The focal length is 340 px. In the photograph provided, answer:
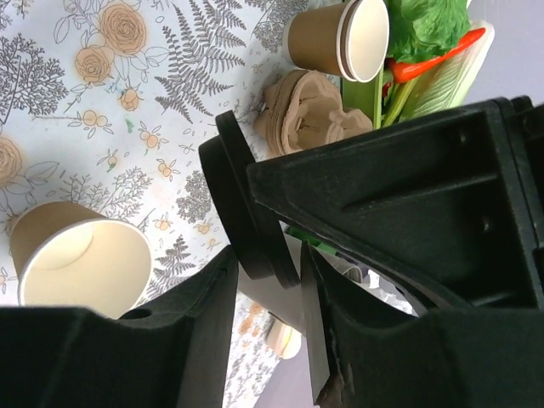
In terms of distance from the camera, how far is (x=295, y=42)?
398 millimetres

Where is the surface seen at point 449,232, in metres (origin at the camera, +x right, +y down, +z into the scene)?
(0.061, 0.008, 0.114)

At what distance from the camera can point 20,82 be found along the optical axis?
0.240 metres

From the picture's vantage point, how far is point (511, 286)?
0.107 m

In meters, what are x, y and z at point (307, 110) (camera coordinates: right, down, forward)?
(0.046, -0.130, 0.444)

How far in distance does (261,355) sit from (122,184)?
43.3 cm

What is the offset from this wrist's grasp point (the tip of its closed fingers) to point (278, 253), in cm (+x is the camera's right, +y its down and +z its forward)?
(0.4, -0.1, -2.0)

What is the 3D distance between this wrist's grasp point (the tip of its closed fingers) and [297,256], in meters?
0.271

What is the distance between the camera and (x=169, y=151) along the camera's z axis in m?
0.347

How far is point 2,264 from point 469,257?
0.325 metres

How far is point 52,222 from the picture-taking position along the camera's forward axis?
0.226m

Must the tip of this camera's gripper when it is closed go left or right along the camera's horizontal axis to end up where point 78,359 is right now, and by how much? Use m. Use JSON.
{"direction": "left", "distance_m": 0.017}

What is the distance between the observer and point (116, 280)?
0.899 feet

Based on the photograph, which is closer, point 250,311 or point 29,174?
point 29,174

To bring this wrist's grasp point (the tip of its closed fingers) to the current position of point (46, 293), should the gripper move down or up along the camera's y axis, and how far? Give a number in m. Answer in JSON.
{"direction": "down", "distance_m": 0.051}

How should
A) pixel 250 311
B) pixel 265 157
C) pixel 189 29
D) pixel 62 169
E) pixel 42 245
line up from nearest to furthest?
pixel 42 245
pixel 62 169
pixel 189 29
pixel 265 157
pixel 250 311

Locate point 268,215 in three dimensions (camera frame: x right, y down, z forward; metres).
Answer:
(-0.002, 0.003, 0.125)

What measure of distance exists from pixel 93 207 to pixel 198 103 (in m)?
0.149

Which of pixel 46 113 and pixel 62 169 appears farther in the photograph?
pixel 62 169

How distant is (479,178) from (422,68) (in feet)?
1.554

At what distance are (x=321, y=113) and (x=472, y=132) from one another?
347 millimetres

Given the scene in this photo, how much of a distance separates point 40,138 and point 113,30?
107 millimetres

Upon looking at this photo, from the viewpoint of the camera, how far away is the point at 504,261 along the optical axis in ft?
0.353

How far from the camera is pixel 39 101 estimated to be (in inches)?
9.90

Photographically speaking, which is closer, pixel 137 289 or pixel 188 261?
pixel 137 289

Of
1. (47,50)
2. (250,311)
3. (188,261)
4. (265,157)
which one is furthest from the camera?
(250,311)

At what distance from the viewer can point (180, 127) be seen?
34.7 cm
